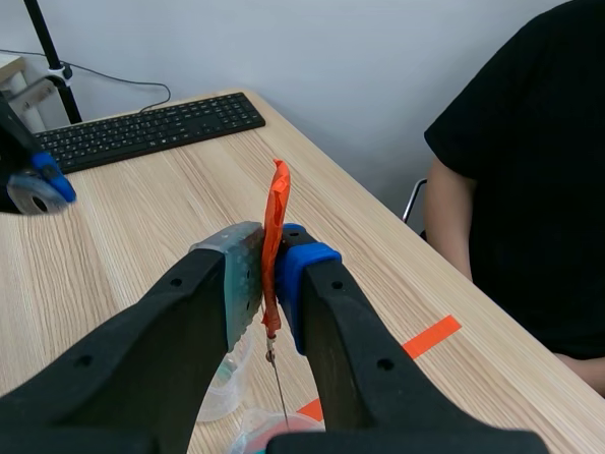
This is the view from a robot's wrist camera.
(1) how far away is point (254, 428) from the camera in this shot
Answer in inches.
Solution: Point (254, 428) sits about 14.9 in away.
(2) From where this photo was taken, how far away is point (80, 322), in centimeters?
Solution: I'd estimate 45.0 cm.
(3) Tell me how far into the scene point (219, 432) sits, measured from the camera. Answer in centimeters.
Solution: I'd say 37.5 cm.
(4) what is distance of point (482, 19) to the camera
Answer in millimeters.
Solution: Depth: 722 mm.
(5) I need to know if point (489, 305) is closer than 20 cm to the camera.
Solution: Nope
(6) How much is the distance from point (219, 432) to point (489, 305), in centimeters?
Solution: Straight line: 35.2 cm.
